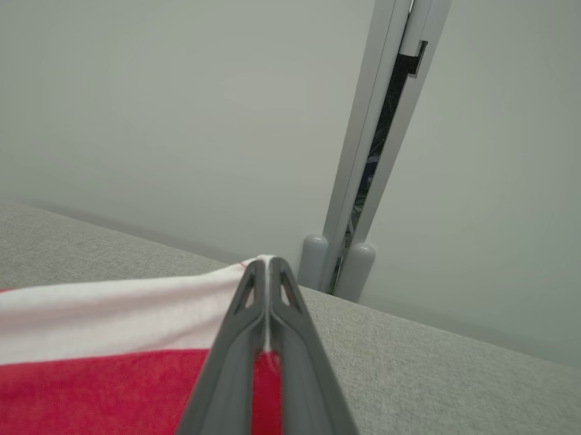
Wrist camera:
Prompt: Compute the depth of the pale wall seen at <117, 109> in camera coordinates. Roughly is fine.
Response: About 46 cm from the camera.

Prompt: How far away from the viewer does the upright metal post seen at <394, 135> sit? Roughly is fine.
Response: I'd say 38 cm.

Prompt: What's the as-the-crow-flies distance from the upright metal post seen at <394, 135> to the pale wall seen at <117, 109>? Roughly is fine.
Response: Best guess: 41 cm.

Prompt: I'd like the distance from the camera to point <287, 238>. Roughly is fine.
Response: Estimated at 50 cm.

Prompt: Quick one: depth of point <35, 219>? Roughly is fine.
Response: 22 cm.

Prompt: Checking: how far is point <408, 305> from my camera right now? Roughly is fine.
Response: Estimated at 50 cm.

